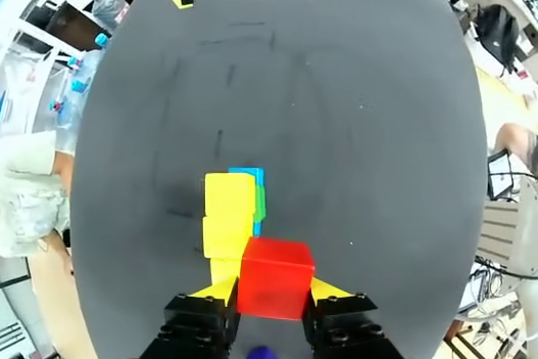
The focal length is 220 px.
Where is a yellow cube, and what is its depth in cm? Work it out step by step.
Pixel: (230, 191)
Opposite edges: (230, 173), (230, 216)
Apparent size = 216 - 173 = 43 px
Physical size ≈ 2.9 cm
Depth = focal length × physical size / apparent size = 220 × 2.9 / 43 = 14.8 cm
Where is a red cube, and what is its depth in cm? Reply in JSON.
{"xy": [277, 269], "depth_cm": 8.9}
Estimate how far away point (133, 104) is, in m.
0.247
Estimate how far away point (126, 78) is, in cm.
25.0
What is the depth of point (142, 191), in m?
0.247
